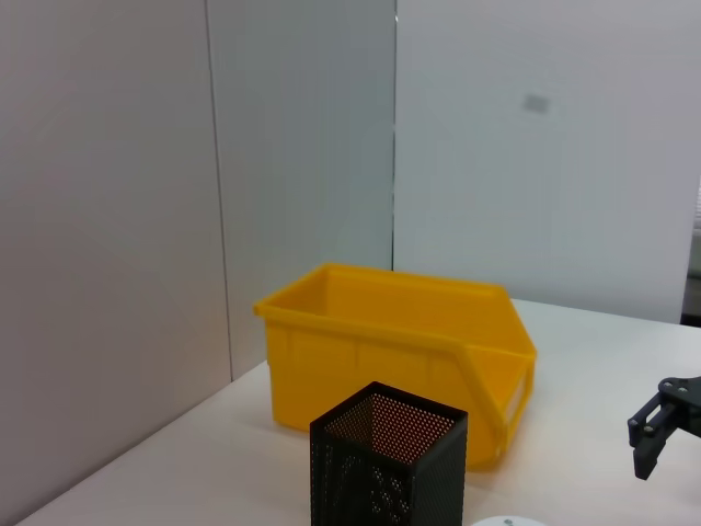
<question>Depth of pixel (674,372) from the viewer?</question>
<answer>28.0in</answer>
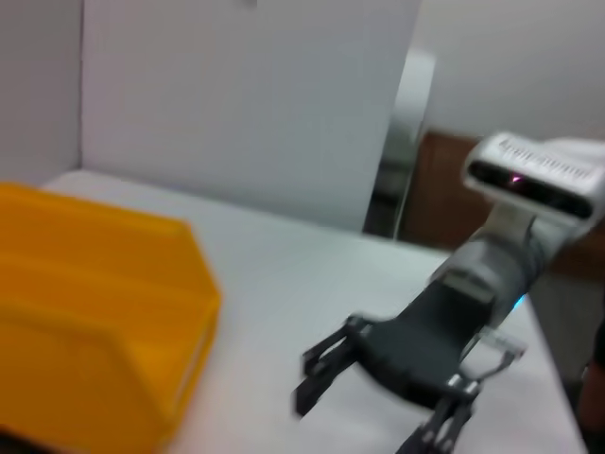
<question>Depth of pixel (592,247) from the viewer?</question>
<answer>97.8in</answer>
